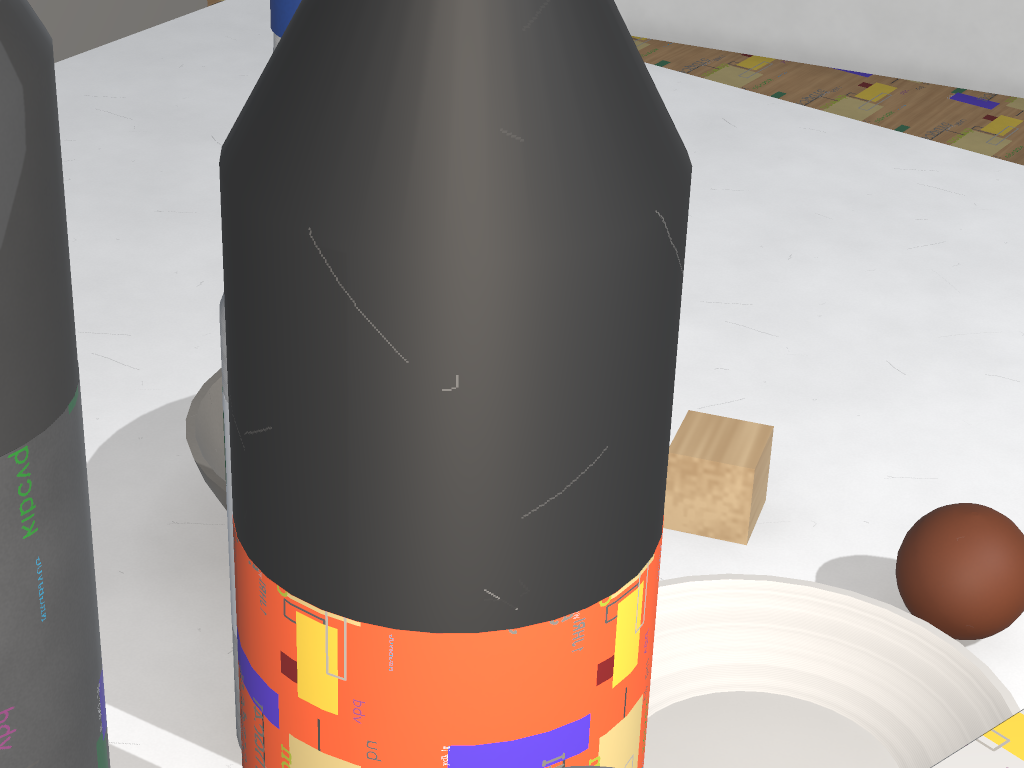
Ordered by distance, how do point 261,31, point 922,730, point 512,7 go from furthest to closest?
point 261,31 > point 922,730 > point 512,7

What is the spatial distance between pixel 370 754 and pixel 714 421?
325 mm

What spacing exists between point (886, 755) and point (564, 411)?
267 mm

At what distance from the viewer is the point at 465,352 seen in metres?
0.36

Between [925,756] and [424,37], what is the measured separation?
32.1 cm

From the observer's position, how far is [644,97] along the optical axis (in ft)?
1.22

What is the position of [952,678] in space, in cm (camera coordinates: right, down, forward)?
(12.8, 8.6, 60.3)

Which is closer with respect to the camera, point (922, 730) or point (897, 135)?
point (922, 730)

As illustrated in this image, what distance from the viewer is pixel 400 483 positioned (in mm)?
371

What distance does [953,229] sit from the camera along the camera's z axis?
0.92m

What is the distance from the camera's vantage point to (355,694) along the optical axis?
0.40 m

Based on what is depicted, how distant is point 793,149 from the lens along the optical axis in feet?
3.27

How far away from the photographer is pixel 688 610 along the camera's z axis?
630 mm

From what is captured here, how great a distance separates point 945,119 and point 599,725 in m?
2.54

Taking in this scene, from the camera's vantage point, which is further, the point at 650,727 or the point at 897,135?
the point at 897,135

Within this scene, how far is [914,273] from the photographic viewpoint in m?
0.88

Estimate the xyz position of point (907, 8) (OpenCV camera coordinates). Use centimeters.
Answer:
(56.0, -53.2, 293.6)
